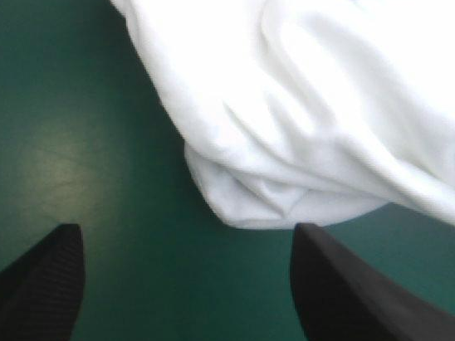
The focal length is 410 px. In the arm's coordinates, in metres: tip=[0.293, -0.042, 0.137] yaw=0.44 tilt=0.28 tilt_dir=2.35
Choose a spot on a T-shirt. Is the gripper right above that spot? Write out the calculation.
T-shirt: pixel (297, 132)
Spot straight below the gripper: (202, 202)
Gap right in the image ≈ 0.033 m
Gap up in the image ≈ 0.033 m
Image right, in the arm's axes = (cos(yaw), sin(yaw)) = (cos(0.44), sin(0.44)) = (0.905, 0.426)
Image up, in the arm's axes = (-sin(yaw), cos(yaw)) = (-0.426, 0.905)
Move = gap right × image right + gap up × image up = 0.033 × (0.905, 0.426) + 0.033 × (-0.426, 0.905) = (0.016, 0.044) m
Goal = tip + move = (0.293, -0.042) + (0.016, 0.044) = (0.309, 0.002) m
Distance to move = √(0.016² + 0.044²) = 0.047 m
Lined up (within 0.02 m)? 0.047 ≥ 0.02, so no
